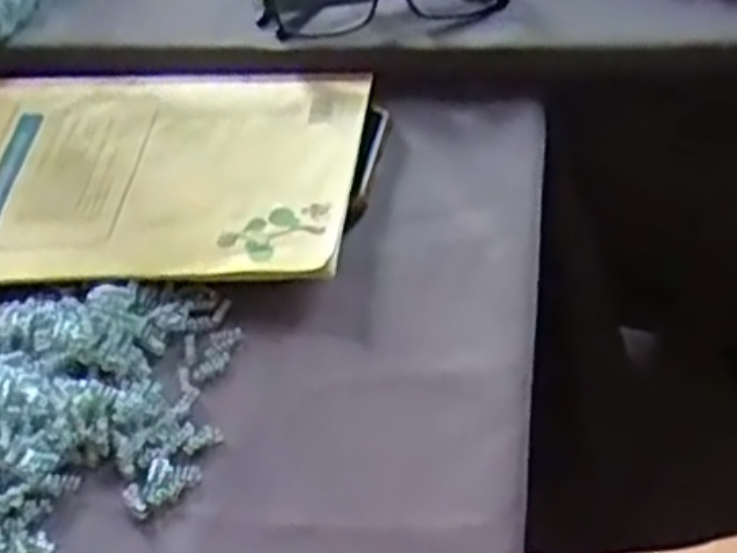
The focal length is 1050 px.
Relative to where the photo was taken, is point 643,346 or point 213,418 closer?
point 213,418

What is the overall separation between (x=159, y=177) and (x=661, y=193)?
11.72 inches

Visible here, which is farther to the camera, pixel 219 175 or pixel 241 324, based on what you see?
pixel 219 175

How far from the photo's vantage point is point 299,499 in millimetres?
399

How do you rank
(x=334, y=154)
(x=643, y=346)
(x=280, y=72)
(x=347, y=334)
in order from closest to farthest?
(x=347, y=334) → (x=334, y=154) → (x=280, y=72) → (x=643, y=346)

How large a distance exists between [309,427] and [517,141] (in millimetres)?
194

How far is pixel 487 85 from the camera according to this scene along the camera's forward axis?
1.841 feet

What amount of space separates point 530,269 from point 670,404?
0.417m

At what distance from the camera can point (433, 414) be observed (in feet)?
1.360

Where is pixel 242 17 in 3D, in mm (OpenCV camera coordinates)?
(-71, -147, 614)

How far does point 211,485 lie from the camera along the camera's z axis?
0.406m

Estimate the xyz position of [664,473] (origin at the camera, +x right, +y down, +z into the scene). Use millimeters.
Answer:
(249, 166, 863)

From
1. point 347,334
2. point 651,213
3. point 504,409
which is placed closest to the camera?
point 504,409

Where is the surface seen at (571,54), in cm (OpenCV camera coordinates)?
(10.3, -11.3, 53.4)

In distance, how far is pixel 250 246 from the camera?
1.576ft

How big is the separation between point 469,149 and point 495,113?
33 mm

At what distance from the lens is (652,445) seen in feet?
2.798

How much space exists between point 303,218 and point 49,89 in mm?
190

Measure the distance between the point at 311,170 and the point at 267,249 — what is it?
0.050 m

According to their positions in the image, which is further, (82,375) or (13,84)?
(13,84)

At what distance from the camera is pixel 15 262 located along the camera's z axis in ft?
1.639

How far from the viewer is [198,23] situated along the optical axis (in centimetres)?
63.0

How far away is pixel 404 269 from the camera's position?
477 millimetres
